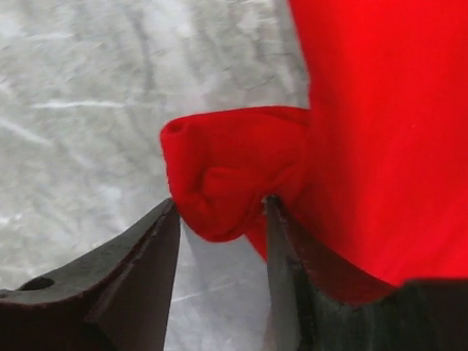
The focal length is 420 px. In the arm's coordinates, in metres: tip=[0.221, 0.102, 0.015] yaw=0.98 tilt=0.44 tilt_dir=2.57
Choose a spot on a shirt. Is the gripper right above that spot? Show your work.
Shirt: pixel (228, 169)
Going straight down, the gripper lands at: (221, 208)
Offset right in the image ≈ 0.003 m
Offset up in the image ≈ 0.015 m
Image right, in the arm's axes = (cos(yaw), sin(yaw)) = (cos(0.98), sin(0.98)) = (0.557, 0.830)
Image up, in the arm's axes = (-sin(yaw), cos(yaw)) = (-0.830, 0.557)
Move = offset right * image right + offset up * image up = 0.003 * (0.557, 0.830) + 0.015 * (-0.830, 0.557) = (-0.011, 0.011) m
Goal = tip + move = (0.221, 0.102) + (-0.011, 0.011) = (0.210, 0.113) m
Distance to move = sqrt((-0.011)^2 + 0.011^2) = 0.016 m
Lined up (within 0.02 m)? 0.016 < 0.02, so yes
